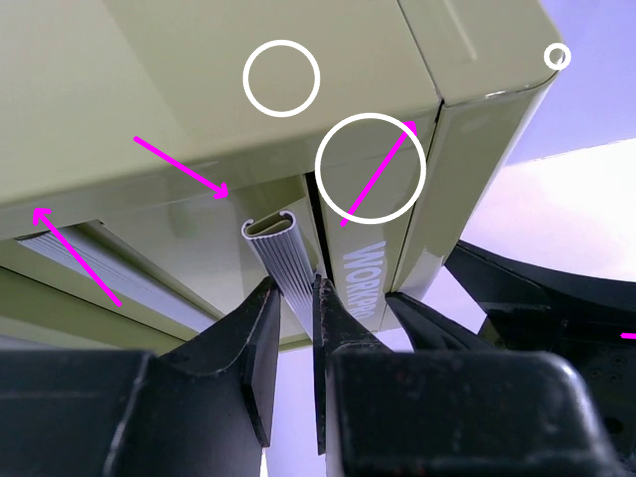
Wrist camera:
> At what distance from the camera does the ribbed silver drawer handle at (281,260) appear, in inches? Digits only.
5
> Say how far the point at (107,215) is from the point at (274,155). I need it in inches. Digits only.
2
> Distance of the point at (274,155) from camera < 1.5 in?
no
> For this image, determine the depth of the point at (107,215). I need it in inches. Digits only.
4
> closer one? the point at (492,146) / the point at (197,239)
point at (492,146)
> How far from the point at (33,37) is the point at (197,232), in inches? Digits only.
3
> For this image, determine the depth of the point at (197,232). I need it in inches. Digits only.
5
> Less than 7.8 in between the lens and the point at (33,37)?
yes
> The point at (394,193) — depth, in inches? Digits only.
5
